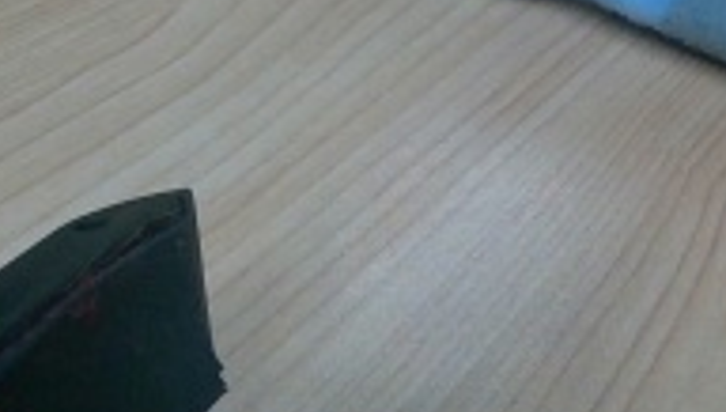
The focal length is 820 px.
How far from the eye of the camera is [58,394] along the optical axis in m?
0.068

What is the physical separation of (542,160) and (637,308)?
3.4 centimetres

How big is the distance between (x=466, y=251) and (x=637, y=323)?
3.0 cm

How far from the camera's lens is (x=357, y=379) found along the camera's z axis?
0.404 ft

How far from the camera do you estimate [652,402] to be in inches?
4.54

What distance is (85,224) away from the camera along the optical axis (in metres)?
0.081

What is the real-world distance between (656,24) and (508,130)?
0.040 meters

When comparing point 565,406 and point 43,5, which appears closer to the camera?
point 565,406

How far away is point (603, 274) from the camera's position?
130 mm

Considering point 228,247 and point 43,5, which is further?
point 43,5

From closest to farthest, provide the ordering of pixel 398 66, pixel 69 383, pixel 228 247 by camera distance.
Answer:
pixel 69 383 → pixel 228 247 → pixel 398 66

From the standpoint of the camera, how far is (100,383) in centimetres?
7.3

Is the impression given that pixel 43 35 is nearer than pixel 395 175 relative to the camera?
No

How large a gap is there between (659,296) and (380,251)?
46 mm

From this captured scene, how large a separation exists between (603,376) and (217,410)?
56 mm

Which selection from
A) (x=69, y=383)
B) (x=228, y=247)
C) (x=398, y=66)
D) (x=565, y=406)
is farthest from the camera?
(x=398, y=66)

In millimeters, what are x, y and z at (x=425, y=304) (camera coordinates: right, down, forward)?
(10, 15, 130)

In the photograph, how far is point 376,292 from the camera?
13.2 centimetres

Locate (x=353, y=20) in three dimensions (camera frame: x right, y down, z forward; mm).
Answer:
(-1, -39, 174)

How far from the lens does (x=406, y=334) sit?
0.416 feet

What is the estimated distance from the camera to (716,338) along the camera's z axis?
12.0 centimetres

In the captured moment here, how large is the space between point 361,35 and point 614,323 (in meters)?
0.081

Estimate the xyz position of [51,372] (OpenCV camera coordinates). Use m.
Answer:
(-0.023, 0.012, 0.067)
